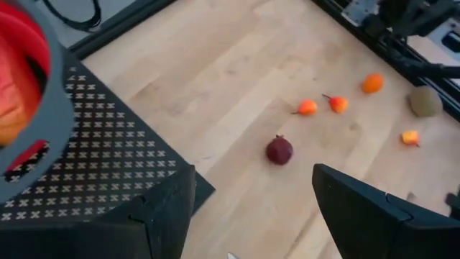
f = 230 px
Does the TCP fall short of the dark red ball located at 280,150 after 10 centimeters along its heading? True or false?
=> true
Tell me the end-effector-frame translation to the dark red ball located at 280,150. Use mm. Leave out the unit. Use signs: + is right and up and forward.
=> (+72, -109, +266)
